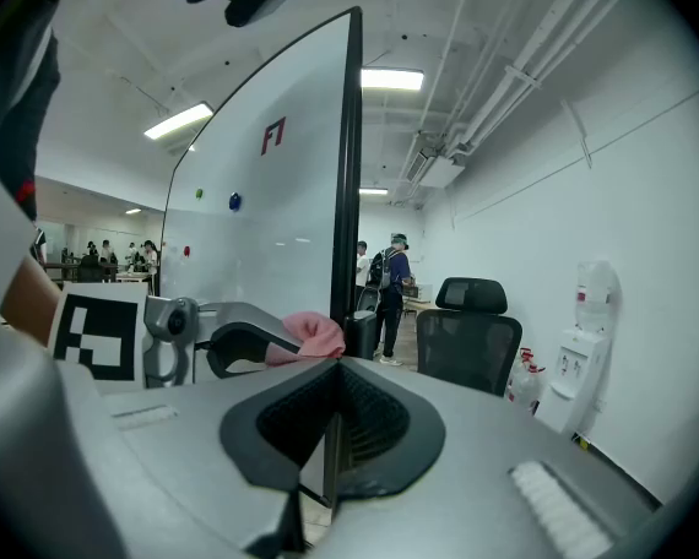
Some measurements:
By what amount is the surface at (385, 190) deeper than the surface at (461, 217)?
About 0.86 meters
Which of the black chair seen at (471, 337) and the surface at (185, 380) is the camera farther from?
The black chair seen at (471, 337)
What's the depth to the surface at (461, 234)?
About 3.59 meters
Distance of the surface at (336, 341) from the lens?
About 0.16 meters
